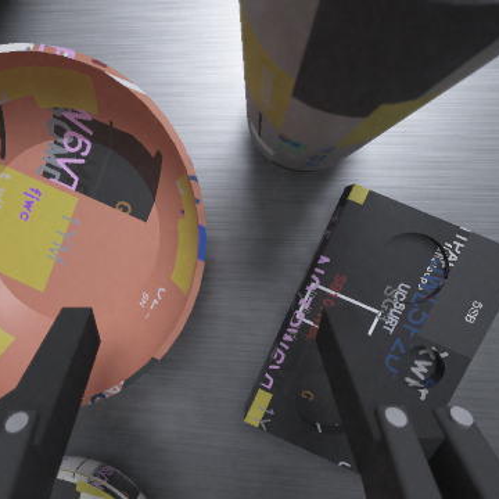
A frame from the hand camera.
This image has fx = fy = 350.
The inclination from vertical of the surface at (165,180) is 45°.
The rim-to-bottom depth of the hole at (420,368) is 7 mm.
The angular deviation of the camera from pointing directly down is 5°.
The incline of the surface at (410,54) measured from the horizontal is 90°.
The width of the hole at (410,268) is 30 mm.
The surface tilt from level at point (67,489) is 0°.
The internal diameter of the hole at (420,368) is 19 mm.
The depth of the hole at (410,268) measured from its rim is 4 mm.
